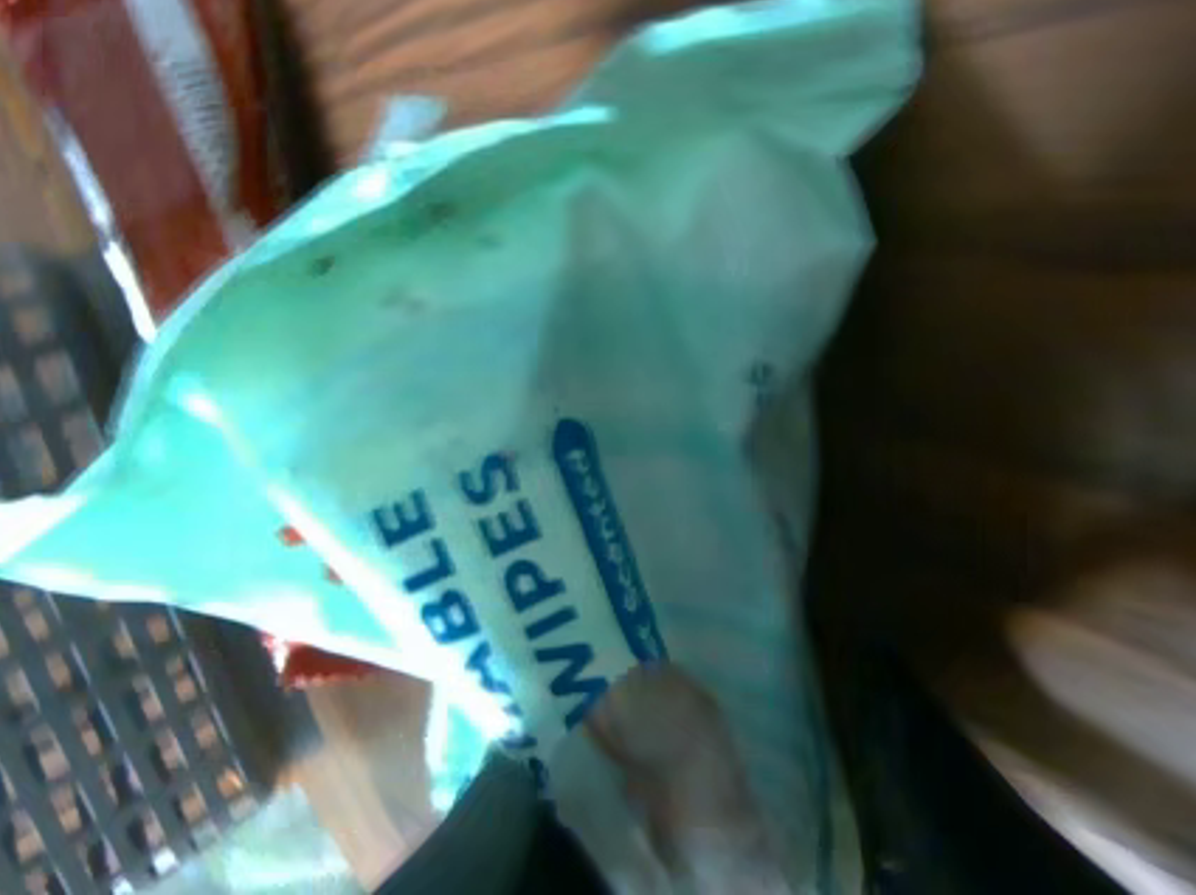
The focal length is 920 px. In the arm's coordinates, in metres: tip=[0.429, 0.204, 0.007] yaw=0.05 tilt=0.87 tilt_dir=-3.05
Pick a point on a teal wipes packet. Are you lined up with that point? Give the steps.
Teal wipes packet: pixel (457, 462)
Spot straight below the gripper: (828, 641)
Error right in the picture ~ 0.000 m
Error up in the picture ~ 0.041 m
Picture right, in the arm's axes = (cos(yaw), sin(yaw)) = (cos(0.05), sin(0.05)) = (0.999, 0.050)
Picture up, in the arm's axes = (-sin(yaw), cos(yaw)) = (-0.050, 0.999)
Move = error right * picture right + error up * picture up = 0.000 * (0.999, 0.050) + 0.041 * (-0.050, 0.999) = (-0.002, 0.041) m
Goal = tip + move = (0.429, 0.204) + (-0.002, 0.041) = (0.427, 0.245) m
Length of the move = sqrt((-0.002)**2 + 0.041**2) = 0.041 m
Lined up (within 0.02 m)? 0.041 >= 0.02, so no
